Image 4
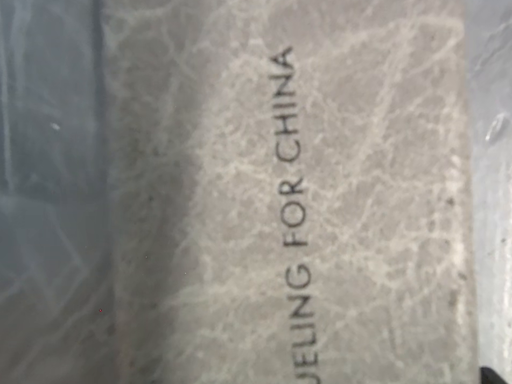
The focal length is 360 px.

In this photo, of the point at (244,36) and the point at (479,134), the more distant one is the point at (479,134).
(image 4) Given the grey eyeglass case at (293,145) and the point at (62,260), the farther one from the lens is the point at (62,260).
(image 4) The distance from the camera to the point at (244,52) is 6.4cm.
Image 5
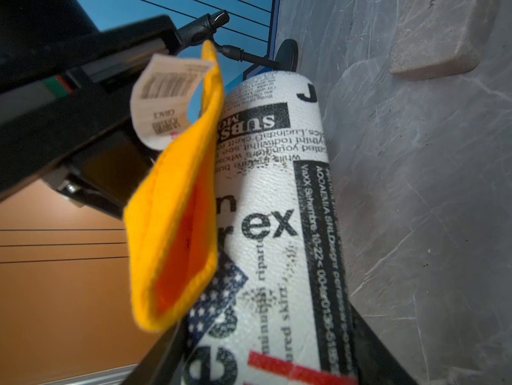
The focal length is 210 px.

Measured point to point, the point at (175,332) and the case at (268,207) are 5.3cm apart.
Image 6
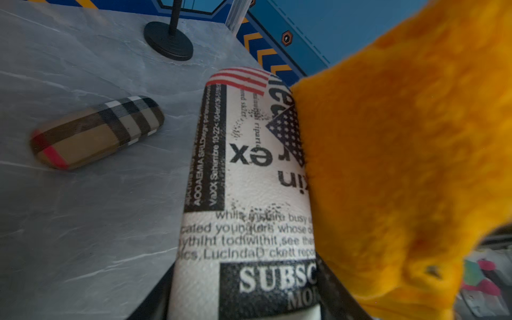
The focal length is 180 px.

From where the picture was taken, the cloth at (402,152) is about 6.6cm away.
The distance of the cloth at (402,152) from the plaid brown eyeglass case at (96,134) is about 30.8cm.
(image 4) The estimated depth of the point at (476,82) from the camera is 8.7cm.
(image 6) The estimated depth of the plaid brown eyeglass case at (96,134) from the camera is 23.4cm.
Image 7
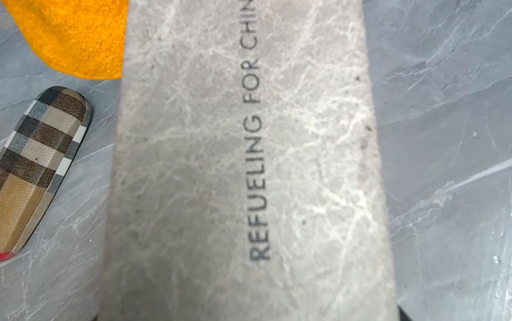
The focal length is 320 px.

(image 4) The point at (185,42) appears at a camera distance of 6.6cm.
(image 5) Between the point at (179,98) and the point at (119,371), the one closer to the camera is the point at (179,98).
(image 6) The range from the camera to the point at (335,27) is 57.5cm.
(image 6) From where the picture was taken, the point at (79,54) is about 31.4cm away.
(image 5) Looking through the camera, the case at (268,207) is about 8.1cm away.
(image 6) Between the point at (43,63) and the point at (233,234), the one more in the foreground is the point at (233,234).
